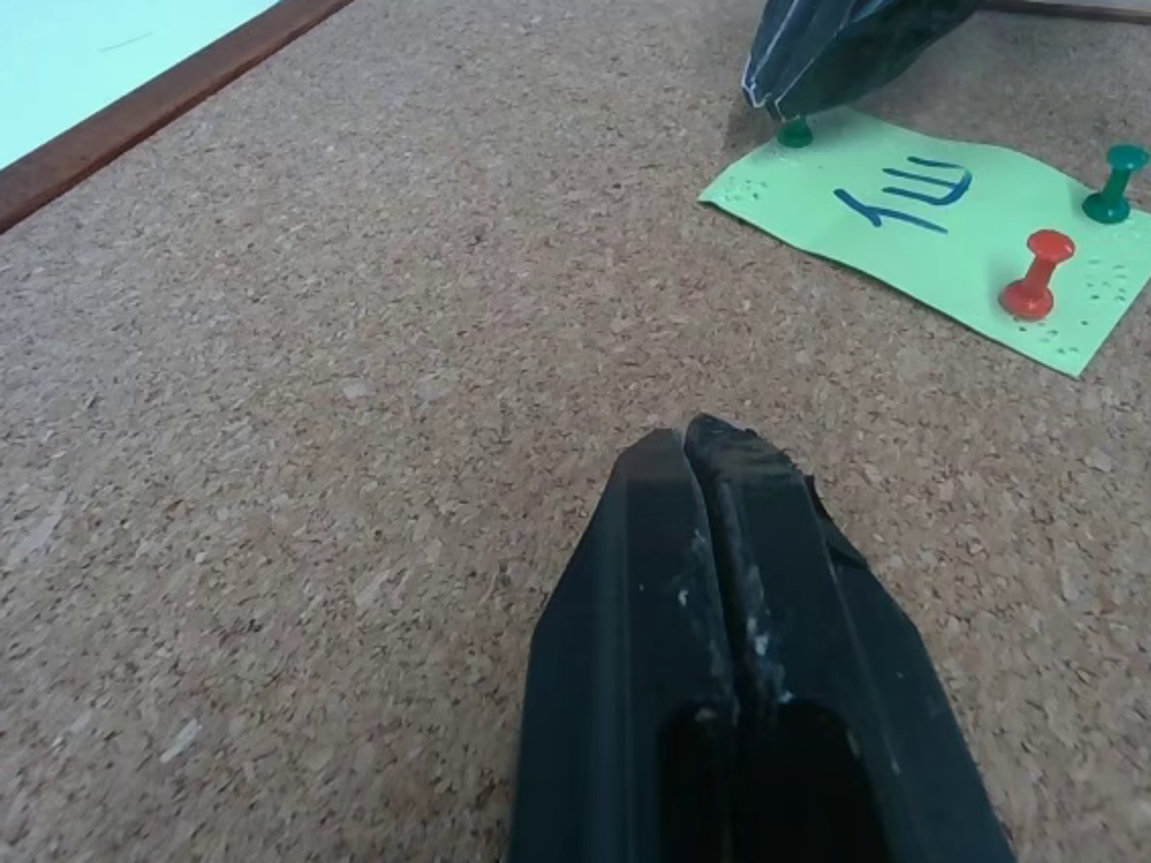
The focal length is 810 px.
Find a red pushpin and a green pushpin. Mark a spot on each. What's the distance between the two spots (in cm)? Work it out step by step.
Red pushpin: pixel (1034, 271), depth ≈ 12.7 cm
Green pushpin: pixel (1117, 185), depth ≈ 14.3 cm
Offset in the image plane ≈ 3.0 cm
Depth offset = 14.3 - 12.7 = 1.6 cm
Total distance = sqrt(offset in the image plane^2 + depth offset^2) = sqrt(3.0^2 + 1.6^2) = 3.4 cm
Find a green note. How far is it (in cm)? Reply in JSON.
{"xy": [946, 234], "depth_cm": 14.4}
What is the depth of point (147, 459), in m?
0.119
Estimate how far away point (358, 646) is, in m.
0.097
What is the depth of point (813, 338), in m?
0.128
